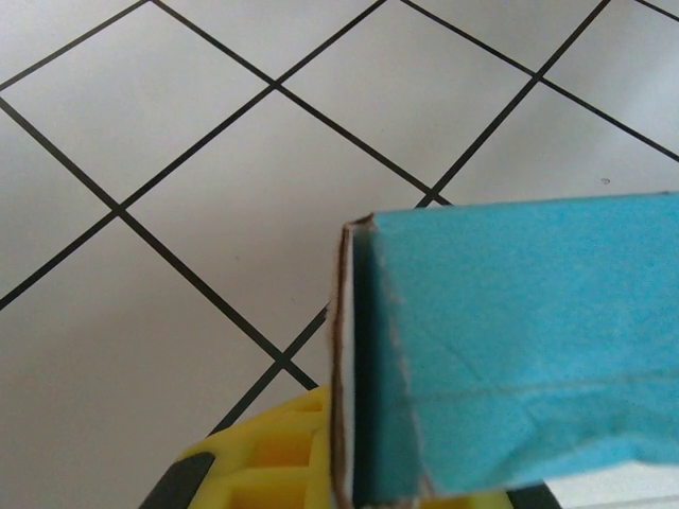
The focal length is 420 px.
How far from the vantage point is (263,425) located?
0.239ft

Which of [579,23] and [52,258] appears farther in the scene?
[579,23]

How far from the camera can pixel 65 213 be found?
18.3 centimetres

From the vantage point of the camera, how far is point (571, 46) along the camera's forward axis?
0.237 m

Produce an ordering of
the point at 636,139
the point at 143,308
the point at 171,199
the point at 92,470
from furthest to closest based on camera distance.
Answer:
the point at 636,139 > the point at 171,199 > the point at 143,308 > the point at 92,470

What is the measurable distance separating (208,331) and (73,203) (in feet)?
0.289

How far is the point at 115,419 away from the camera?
15.1 cm

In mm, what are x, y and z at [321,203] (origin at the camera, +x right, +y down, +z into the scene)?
(-7, -24, 190)

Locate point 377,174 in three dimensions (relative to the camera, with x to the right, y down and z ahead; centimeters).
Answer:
(1.9, -3.9, 19.7)

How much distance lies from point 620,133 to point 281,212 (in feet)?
0.580

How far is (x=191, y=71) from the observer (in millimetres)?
219

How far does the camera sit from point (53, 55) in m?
0.222

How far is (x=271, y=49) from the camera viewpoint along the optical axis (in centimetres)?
22.7

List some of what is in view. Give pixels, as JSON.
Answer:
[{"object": "turquoise card", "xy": [509, 349]}]

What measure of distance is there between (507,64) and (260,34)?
0.452 feet

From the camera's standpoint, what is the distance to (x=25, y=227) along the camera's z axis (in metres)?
0.180

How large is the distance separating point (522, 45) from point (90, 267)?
0.250 m

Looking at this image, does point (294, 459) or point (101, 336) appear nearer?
point (294, 459)
